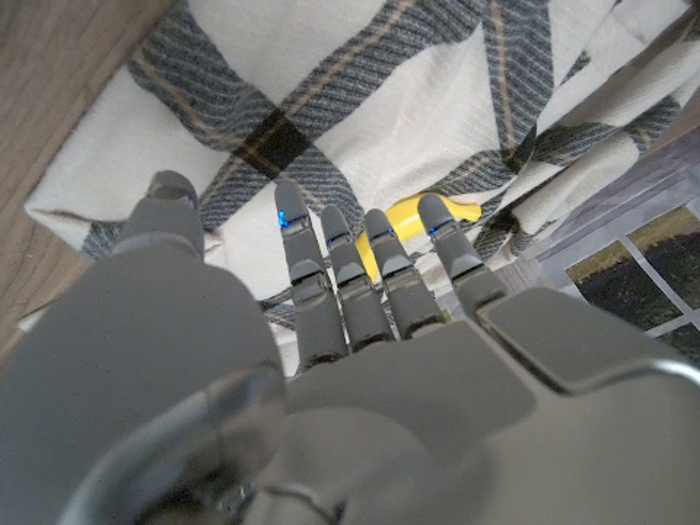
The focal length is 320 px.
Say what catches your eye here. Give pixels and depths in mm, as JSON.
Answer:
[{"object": "banana", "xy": [410, 232], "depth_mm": 315}]

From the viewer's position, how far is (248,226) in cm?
25.7

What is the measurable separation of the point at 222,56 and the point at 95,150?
8.0 cm

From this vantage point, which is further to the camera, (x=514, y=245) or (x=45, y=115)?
(x=514, y=245)

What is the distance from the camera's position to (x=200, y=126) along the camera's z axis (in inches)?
6.97

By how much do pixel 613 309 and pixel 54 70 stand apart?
63.9 cm

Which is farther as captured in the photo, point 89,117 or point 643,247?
point 643,247

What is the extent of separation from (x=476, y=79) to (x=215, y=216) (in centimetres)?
19.7

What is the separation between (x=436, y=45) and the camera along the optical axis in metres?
0.191

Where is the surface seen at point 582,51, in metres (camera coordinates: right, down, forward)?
(0.157, -0.131, 0.231)

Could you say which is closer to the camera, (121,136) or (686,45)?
(121,136)

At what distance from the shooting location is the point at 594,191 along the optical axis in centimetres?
38.7

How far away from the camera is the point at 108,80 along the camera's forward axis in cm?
14.6

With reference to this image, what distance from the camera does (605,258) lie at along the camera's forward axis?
1.684 feet

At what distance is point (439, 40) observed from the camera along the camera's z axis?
0.188 metres

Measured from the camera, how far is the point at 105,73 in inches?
5.65

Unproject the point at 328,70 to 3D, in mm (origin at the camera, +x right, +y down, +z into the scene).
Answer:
(-12, -98, 182)

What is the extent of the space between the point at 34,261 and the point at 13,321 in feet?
0.274
